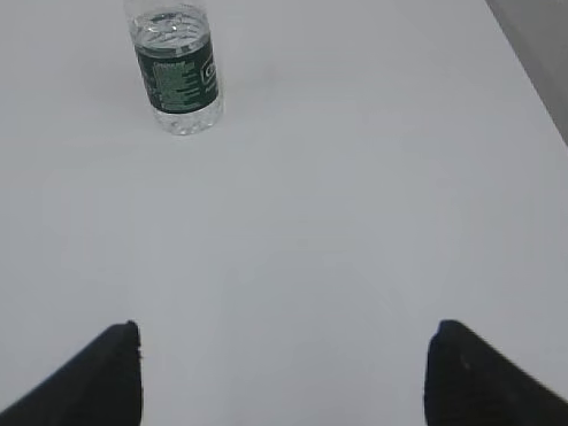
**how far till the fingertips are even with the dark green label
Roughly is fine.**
around 35 cm

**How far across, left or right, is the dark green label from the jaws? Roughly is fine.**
left by 7 cm

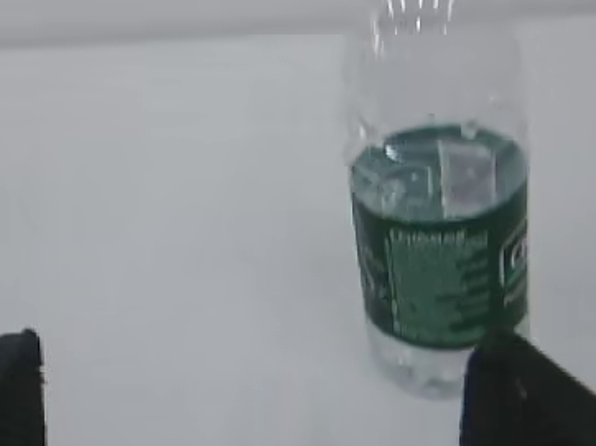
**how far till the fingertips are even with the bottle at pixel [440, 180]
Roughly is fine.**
around 13 cm

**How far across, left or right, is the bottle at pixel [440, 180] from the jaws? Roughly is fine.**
right by 6 cm

